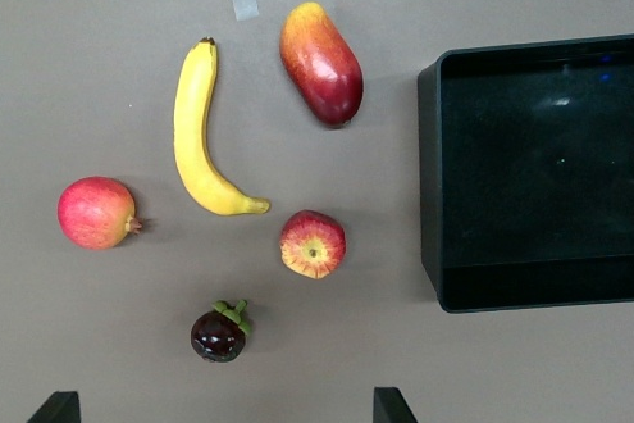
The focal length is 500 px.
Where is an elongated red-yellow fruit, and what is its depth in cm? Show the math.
Location: (322, 66)
Endpoints: (289, 14), (354, 115)
Apparent size = √((354 − 289)² + (115 − 14)²) = 120 px
Physical size ≈ 11.5 cm
Distance from the camera = focal length × physical size / apparent size = 500 × 11.5 / 120 = 47.9 cm
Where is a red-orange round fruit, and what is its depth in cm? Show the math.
Location: (97, 214)
Endpoints: (59, 224), (135, 201)
Apparent size = √((135 − 59)² + (224 − 201)²) = 79 px
Physical size ≈ 7.9 cm
Distance from the camera = focal length × physical size / apparent size = 500 × 7.9 / 79 = 50.0 cm
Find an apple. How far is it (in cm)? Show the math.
Location: (311, 244)
Endpoints: (280, 233), (343, 255)
Apparent size = √((343 − 280)² + (255 − 233)²) = 67 px
Physical size ≈ 6.7 cm
Distance from the camera = focal length × physical size / apparent size = 500 × 6.7 / 67 = 50.0 cm
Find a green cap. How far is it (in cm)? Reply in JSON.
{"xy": [227, 310], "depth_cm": 55.7}
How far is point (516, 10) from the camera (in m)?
0.50
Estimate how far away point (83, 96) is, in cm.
53.5
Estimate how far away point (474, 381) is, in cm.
59.3
